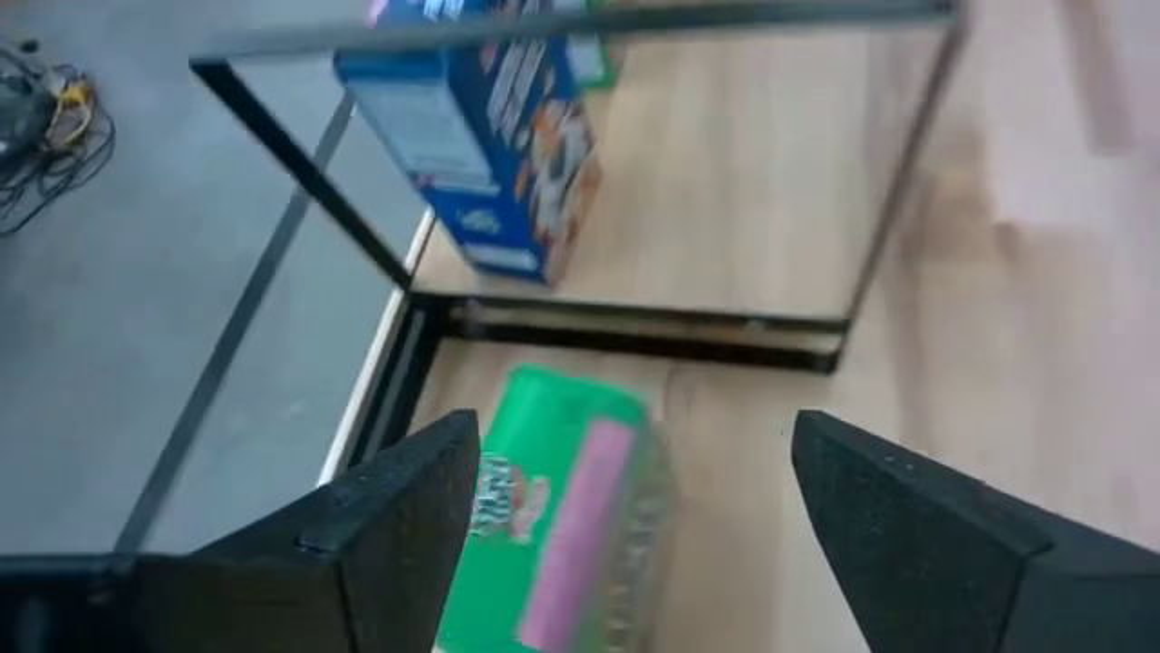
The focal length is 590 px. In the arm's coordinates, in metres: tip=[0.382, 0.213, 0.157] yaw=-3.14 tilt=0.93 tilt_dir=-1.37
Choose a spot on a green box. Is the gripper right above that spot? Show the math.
Green box: pixel (564, 517)
Going straight down, the gripper lands at: (710, 574)
Error right in the picture ≈ -0.024 m
Error up in the picture ≈ -0.005 m (measured in the arm's xy plane; from this camera angle, the point appears above the landing spot)
Picture right, in the arm's axes = (cos(yaw), sin(yaw)) = (cos(-3.14), sin(-3.14)) = (-1.000, -0.002)
Picture up, in the arm's axes = (-sin(yaw), cos(yaw)) = (0.002, -1.000)
Move = error right × picture right + error up × picture up = -0.024 × (-1.000, -0.002) + (-0.005) × (0.002, -1.000) = (0.024, 0.005) m
Target = tip + move = (0.382, 0.213) + (0.024, 0.005) = (0.406, 0.218) m
Distance to move = √(0.024² + 0.005²) = 0.025 m
Lined up (within 0.02 m)? 0.025 ≥ 0.02, so no
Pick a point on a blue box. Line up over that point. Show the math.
Blue box: pixel (483, 118)
Going straight down, the gripper lands at: (710, 574)
Error right in the picture ≈ -0.046 m
Error up in the picture ≈ 0.114 m
Picture right, in the arm's axes = (cos(yaw), sin(yaw)) = (cos(-3.14), sin(-3.14)) = (-1.000, -0.002)
Picture up, in the arm's axes = (-sin(yaw), cos(yaw)) = (0.002, -1.000)
Move = error right × picture right + error up × picture up = -0.046 × (-1.000, -0.002) + 0.114 × (0.002, -1.000) = (0.046, -0.114) m
Target = tip + move = (0.382, 0.213) + (0.046, -0.114) = (0.428, 0.099) m
Distance to move = √(0.046² + (-0.114)²) = 0.123 m
Lined up to begin with (within 0.02 m)? 0.123 ≥ 0.02, so no
